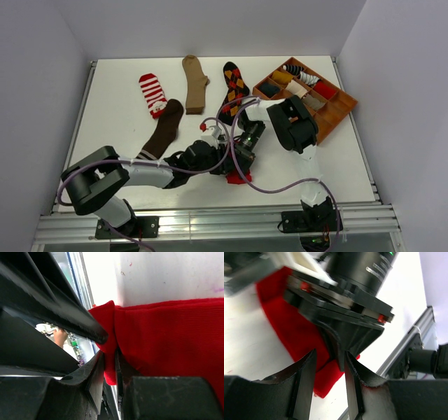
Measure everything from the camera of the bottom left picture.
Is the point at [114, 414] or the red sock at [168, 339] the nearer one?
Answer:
The red sock at [168, 339].
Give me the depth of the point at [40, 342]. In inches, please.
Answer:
4.0 inches.
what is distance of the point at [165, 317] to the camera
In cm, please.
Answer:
7.8 centimeters.
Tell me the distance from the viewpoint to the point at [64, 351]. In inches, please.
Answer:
4.4 inches.
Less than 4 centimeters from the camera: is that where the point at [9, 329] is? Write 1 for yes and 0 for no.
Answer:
0
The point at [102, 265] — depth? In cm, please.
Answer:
14.8 centimeters.
